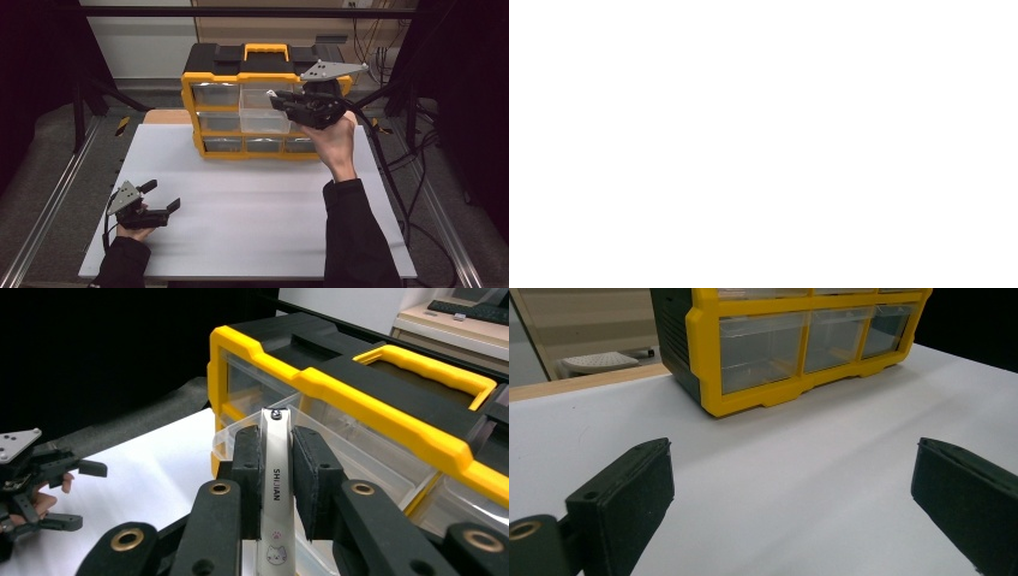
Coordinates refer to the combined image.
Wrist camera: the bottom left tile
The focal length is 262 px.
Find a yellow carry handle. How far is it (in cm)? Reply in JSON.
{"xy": [419, 365], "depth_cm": 26.8}
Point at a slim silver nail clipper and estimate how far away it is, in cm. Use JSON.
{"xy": [276, 486], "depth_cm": 8.2}
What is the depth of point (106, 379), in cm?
135.8
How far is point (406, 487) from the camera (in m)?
0.18
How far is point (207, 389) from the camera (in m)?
1.88
